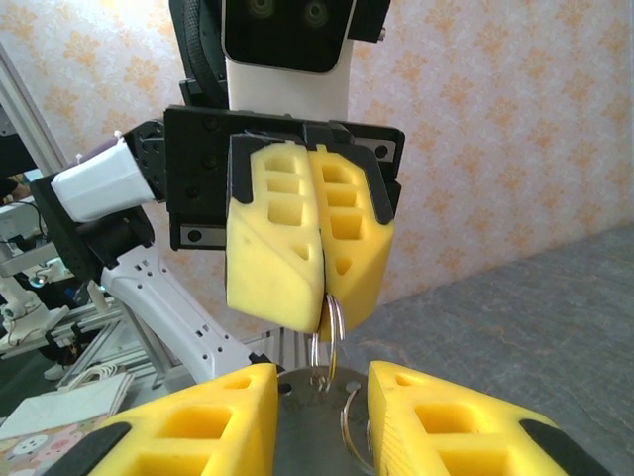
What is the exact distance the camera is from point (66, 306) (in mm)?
1220

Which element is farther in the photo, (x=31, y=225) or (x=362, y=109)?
(x=31, y=225)

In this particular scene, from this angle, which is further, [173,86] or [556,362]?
[173,86]

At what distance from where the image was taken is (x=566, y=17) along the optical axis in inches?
25.31

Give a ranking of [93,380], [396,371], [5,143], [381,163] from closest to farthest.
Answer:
[396,371], [381,163], [5,143], [93,380]

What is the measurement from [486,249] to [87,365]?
935 millimetres

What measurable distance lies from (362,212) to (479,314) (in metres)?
0.593

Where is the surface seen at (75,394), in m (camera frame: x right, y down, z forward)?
(-0.477, 0.310, 0.745)

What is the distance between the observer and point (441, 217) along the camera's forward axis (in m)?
0.746

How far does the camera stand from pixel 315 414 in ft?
0.303

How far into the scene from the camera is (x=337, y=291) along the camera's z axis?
0.099 metres

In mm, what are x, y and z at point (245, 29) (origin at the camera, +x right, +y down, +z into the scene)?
(-25, -69, 129)

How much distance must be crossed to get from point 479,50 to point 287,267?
0.697m

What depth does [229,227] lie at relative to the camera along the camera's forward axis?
0.107 meters

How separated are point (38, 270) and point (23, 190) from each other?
1.380 feet

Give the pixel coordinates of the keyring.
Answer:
(328, 327)

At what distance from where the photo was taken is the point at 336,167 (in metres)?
0.132

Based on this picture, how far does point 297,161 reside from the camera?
127 millimetres
